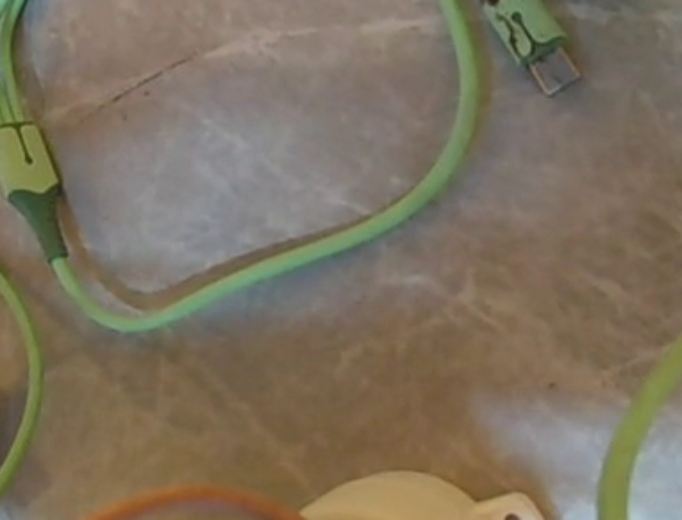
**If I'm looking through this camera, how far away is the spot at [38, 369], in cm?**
19.3

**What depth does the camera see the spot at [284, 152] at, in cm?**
15.8

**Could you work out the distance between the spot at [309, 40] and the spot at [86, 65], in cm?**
6.6

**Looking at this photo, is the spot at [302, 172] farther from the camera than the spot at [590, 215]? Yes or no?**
Yes.

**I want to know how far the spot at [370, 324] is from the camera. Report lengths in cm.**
15.0

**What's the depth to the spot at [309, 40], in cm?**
15.4

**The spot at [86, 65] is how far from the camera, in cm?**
18.3

